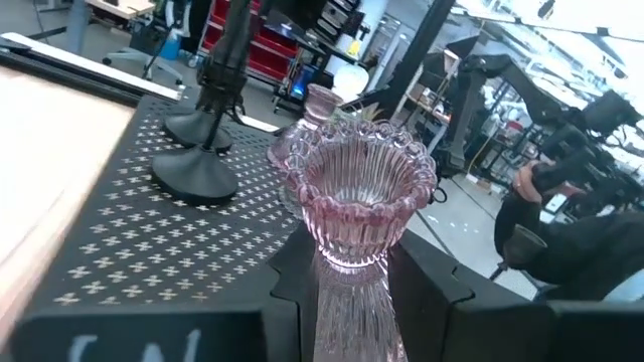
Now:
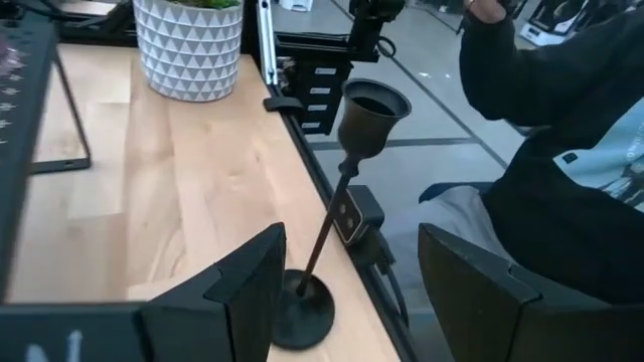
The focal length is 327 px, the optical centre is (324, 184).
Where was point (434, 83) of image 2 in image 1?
[438, 227]
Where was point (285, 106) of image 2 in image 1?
hidden
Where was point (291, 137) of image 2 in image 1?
hidden
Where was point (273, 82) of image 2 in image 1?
hidden
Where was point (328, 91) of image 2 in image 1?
hidden
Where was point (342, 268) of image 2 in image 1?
hidden
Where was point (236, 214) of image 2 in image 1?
hidden
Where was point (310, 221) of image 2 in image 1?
hidden
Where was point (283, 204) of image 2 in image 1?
hidden
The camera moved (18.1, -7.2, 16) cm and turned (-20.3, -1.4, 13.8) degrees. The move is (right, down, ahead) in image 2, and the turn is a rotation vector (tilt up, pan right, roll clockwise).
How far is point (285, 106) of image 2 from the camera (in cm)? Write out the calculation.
Same point in image 1: hidden, so can't triangulate
Depth ≈ 49.3 cm
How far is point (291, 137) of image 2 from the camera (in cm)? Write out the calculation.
Same point in image 1: hidden, so can't triangulate
Depth ≈ 45.7 cm
